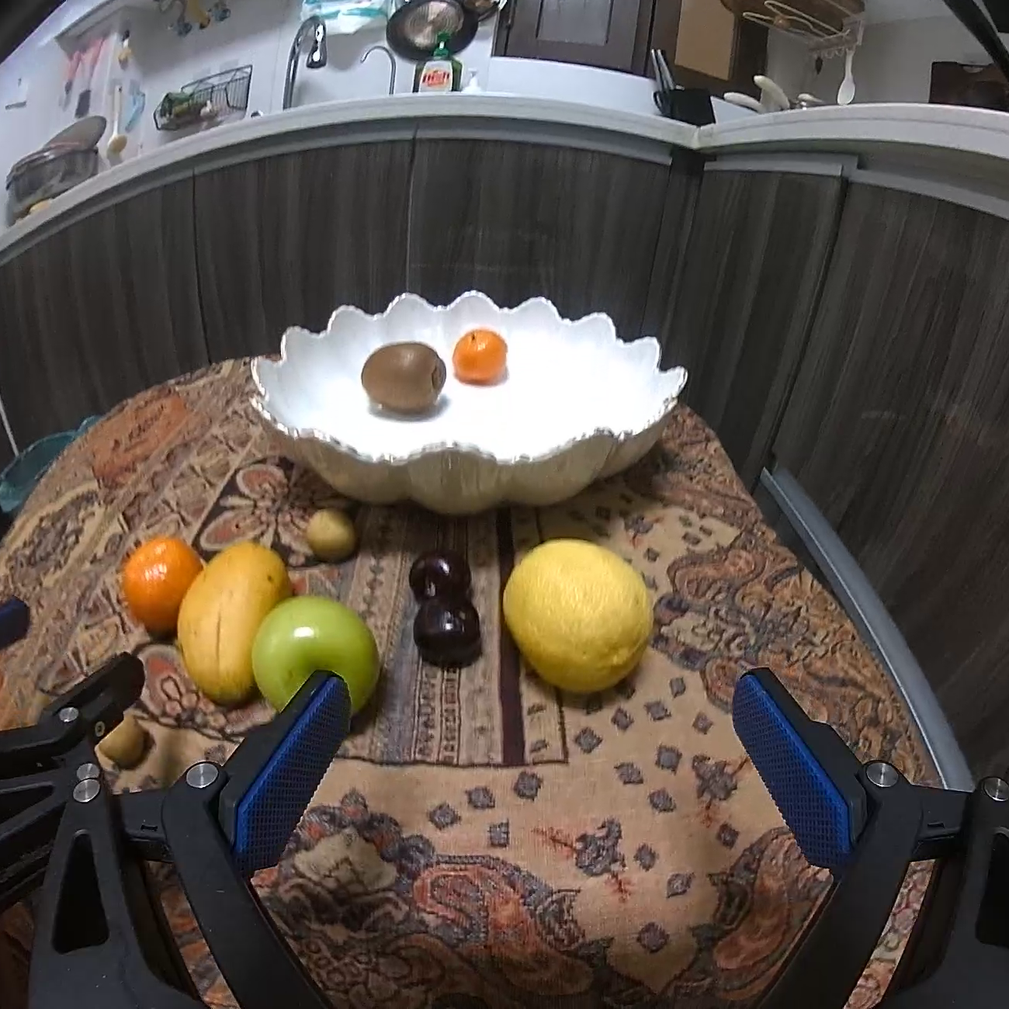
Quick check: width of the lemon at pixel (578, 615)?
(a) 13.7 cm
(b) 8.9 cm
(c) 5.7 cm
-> (c)
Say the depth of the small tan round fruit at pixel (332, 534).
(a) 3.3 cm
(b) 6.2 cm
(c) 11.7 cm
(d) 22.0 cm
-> (d)
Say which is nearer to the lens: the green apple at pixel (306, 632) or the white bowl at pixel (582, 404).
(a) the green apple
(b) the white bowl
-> (a)
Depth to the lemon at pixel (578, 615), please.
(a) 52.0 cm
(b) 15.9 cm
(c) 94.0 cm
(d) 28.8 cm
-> (b)
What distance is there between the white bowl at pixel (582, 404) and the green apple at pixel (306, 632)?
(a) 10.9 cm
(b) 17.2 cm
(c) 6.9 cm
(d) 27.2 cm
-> (d)
